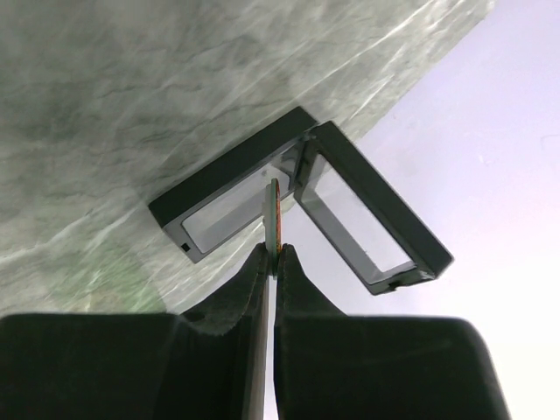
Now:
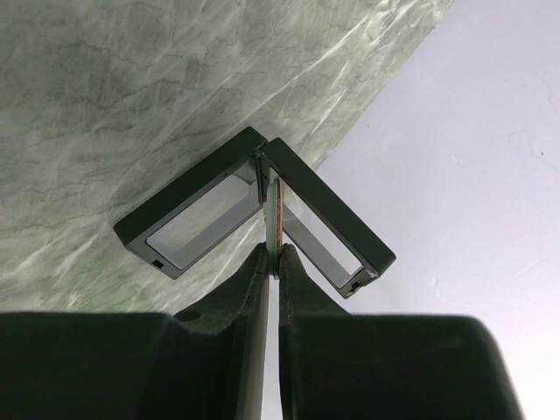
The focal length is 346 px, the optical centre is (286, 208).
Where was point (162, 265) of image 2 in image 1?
[188, 249]
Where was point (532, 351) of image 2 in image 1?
[539, 357]
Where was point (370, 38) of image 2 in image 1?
[431, 21]
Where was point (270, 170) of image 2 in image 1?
[317, 155]
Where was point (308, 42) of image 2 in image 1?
[381, 15]
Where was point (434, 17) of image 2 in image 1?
[486, 7]
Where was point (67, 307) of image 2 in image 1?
[88, 285]
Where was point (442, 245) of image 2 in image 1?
[459, 245]
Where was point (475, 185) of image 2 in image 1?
[500, 188]
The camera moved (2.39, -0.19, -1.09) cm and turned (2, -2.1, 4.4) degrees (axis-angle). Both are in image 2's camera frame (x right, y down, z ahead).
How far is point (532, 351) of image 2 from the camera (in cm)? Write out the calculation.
In image 1: (539, 357)
Lens distortion: small
Corrected for the turn = (539, 357) rotated by (-2, 2.1, -4.4) degrees = (575, 355)
Disparity in x = 575 − 532 = 43 px
Pixels from centre = 575 − 286 = 289 px
Depth = (focal length × move right − pixels from centre × move ahead) ÷ disparity = (346 × 2.39 − 289 × (-1.09)) ÷ 43 = (826.94 − (-315.01)) ÷ 43 = 1141.95 ÷ 43 = 26.6 cm
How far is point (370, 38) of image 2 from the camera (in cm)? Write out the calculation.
In image 1: (431, 21)
Lens distortion: small
Corrected for the turn = (431, 21) rotated by (-2, 2.1, -4.4) degrees = (429, 23)
Disparity in x = 429 − 370 = 59 px
Pixels from centre = 429 − 286 = 143 px
Depth = (focal length × move right − pixels from centre × move ahead) ÷ disparity = (346 × 2.39 − 143 × (-1.09)) ÷ 59 = (826.94 − (-155.87)) ÷ 59 = 982.81 ÷ 59 = 16.7 cm
